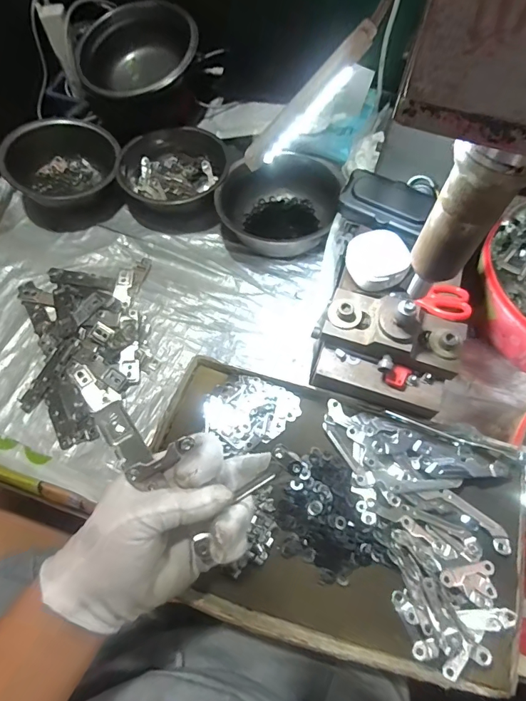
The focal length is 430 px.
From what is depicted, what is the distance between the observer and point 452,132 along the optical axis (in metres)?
0.159

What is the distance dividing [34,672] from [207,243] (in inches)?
18.32

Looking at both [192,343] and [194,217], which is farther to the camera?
[194,217]

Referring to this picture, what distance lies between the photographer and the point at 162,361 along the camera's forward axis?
494 mm

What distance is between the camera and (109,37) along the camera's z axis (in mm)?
578

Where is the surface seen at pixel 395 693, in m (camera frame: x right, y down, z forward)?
(0.136, 0.352, 0.438)

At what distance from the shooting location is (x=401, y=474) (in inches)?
14.42

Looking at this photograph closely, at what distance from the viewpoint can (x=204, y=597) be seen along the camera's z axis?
0.325 m

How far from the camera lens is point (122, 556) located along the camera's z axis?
24.5 centimetres

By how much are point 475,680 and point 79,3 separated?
2.752 ft

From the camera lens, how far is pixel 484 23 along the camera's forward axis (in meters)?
0.128

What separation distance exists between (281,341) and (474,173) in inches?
12.66

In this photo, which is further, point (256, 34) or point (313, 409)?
point (256, 34)

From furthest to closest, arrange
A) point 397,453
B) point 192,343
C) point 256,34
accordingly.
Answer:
point 256,34
point 192,343
point 397,453

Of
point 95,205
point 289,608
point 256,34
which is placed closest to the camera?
point 289,608

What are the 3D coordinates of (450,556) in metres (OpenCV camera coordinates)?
(0.149, 0.163, 0.339)

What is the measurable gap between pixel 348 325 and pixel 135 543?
238mm

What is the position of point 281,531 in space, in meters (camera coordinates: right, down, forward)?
(0.015, 0.149, 0.350)

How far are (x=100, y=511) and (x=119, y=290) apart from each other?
12.79 inches

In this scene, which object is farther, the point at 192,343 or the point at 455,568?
the point at 192,343

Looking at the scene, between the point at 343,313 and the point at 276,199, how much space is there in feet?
0.979

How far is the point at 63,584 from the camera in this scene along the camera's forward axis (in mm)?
255

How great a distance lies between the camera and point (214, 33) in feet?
2.692
